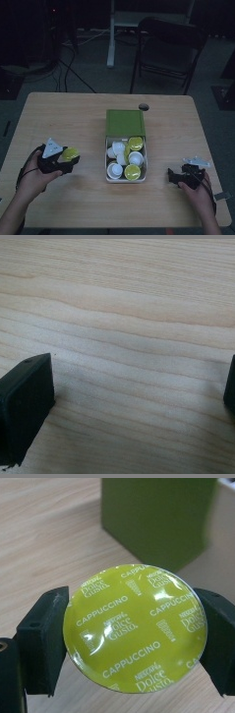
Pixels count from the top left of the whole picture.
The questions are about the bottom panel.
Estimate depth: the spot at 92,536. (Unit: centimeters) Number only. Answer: 29.6
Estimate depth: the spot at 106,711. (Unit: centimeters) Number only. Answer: 17.1
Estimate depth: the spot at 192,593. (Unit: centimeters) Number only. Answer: 8.3
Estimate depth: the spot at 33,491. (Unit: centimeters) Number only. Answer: 36.2
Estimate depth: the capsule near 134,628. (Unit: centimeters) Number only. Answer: 7.6
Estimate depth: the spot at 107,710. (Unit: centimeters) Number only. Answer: 17.1
